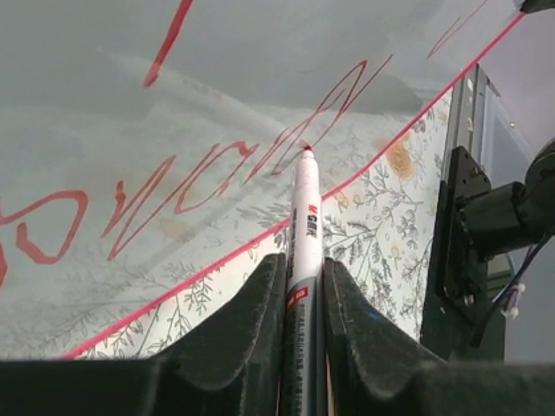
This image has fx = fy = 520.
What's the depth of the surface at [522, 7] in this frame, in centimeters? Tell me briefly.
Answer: About 26.6cm.
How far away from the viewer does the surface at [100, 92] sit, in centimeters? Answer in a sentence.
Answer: It's roughly 7.7cm from the lens.
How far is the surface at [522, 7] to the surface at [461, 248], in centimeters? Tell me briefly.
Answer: Straight line: 26.0cm.
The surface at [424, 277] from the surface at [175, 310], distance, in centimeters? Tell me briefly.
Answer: Close to 24.3cm.
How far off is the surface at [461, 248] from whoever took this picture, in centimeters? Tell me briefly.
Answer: 47.8cm, roughly.
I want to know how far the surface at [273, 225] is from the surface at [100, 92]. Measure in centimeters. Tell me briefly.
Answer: About 24.0cm, straight-line.
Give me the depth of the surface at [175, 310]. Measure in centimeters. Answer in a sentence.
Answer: Its depth is about 26.1cm.
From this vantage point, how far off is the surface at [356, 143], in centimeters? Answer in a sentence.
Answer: I'd estimate 26.6cm.
